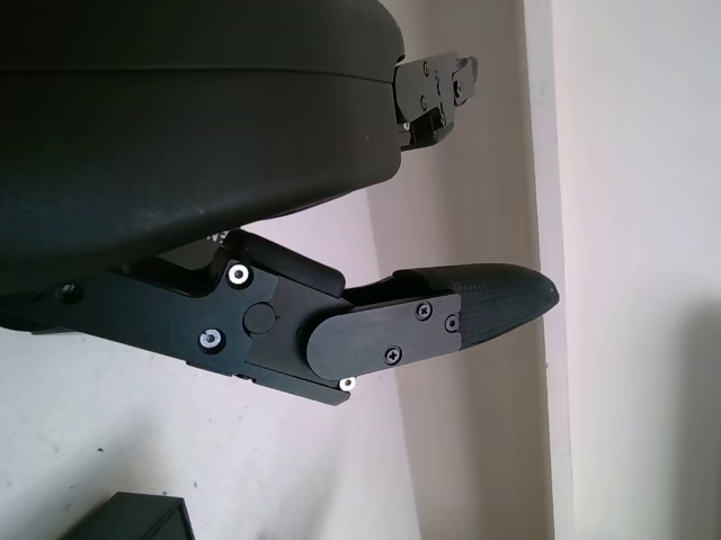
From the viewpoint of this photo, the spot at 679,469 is 464 millimeters away.
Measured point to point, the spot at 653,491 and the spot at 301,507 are 423 millimeters apart.
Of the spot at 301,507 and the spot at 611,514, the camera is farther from the spot at 611,514.
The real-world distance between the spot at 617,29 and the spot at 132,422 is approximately 436 millimeters.
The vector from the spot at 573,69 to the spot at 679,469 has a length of 425 millimeters.
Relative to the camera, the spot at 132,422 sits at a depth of 167 millimeters.
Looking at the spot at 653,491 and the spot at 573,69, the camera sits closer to the spot at 573,69.
